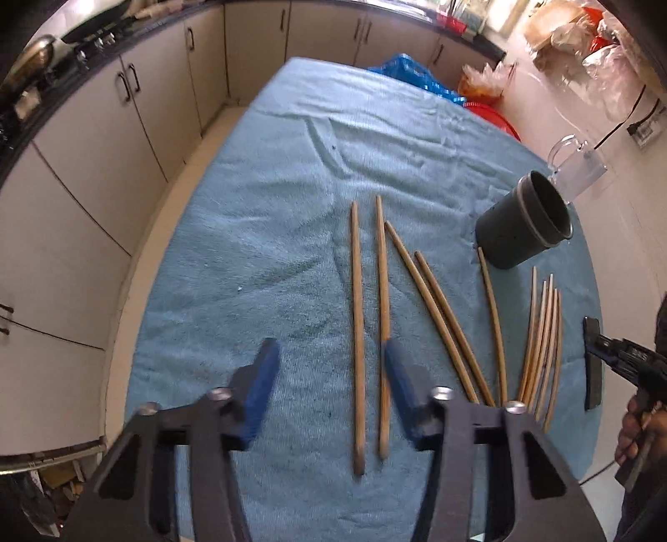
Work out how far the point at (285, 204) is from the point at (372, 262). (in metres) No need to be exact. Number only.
0.10
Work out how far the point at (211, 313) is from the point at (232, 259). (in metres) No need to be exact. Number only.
0.05
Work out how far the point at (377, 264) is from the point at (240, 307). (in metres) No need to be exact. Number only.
0.12
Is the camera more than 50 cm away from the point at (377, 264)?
no
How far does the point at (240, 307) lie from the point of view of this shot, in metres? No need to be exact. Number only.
0.19
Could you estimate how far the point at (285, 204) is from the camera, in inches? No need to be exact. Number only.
9
